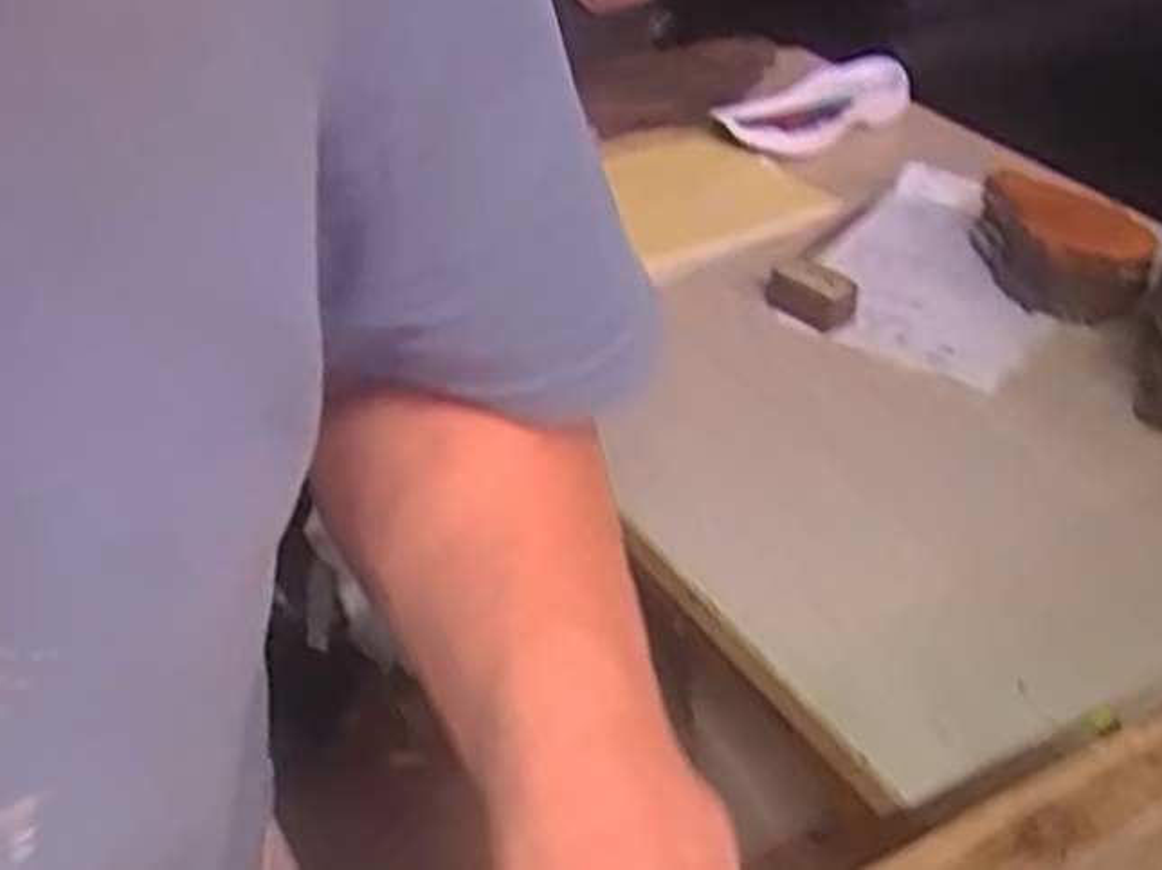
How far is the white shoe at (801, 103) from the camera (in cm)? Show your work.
Opposite edges: (735, 139), (906, 72)
True size across the view ≈ 20.2 cm
Size in the image = √((906 − 735)² + (139 − 72)²) = 184 px
Focal length ≈ 1250 px
Depth = focal length × true size ÷ size in the image = 1250 × 20.2 ÷ 184 = 137.2 cm
